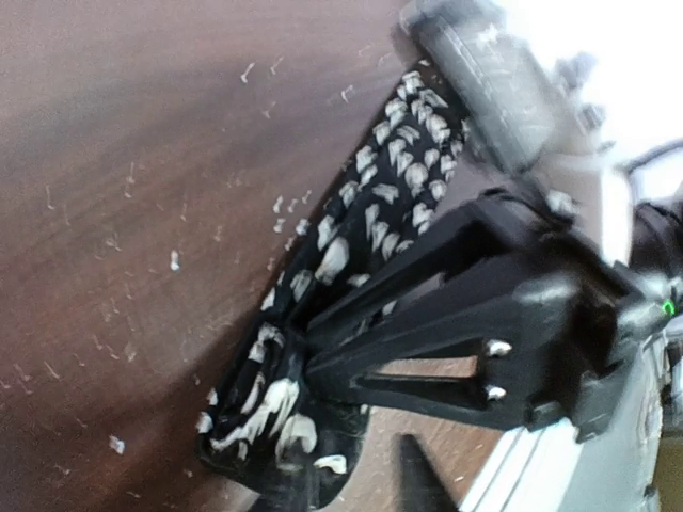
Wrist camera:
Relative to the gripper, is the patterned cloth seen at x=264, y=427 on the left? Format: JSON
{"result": true}

